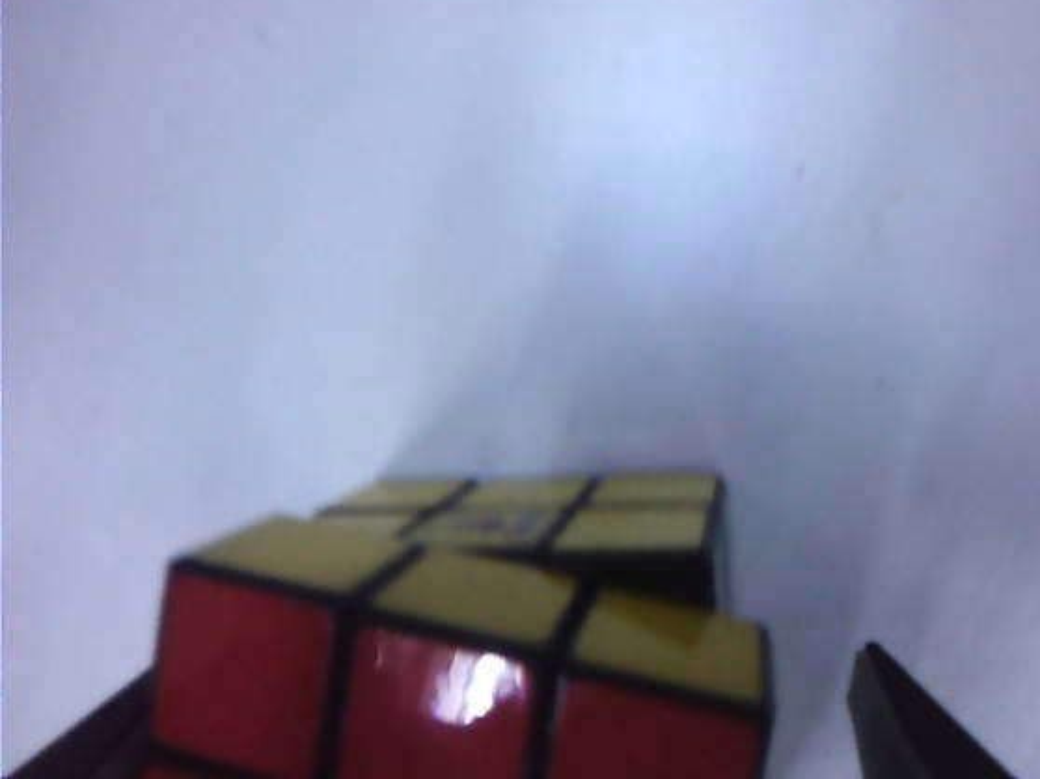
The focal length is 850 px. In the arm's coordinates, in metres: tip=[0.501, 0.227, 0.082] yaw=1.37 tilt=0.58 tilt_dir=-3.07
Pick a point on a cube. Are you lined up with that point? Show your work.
Cube: pixel (664, 696)
Where the gripper would land: (527, 658)
Error right in the picture ≈ 0.017 m
Error up in the picture ≈ 0.006 m (measured parallel to the ground, though from here the point appears below the landing spot)
Picture right, in the arm's axes = (cos(yaw), sin(yaw)) = (cos(1.37), sin(1.37)) = (0.199, 0.980)
Picture up, in the arm's axes = (-sin(yaw), cos(yaw)) = (-0.980, 0.199)
Move = error right * picture right + error up * picture up = 0.017 * (0.199, 0.980) + 0.006 * (-0.980, 0.199) = (-0.002, 0.018) m
Target = tip + move = (0.501, 0.227) + (-0.002, 0.018) = (0.499, 0.245) m
Length of the move = sqrt((-0.002)^2 + 0.018^2) = 0.018 m
Lined up (within 0.02 m)? 0.018 < 0.02, so yes
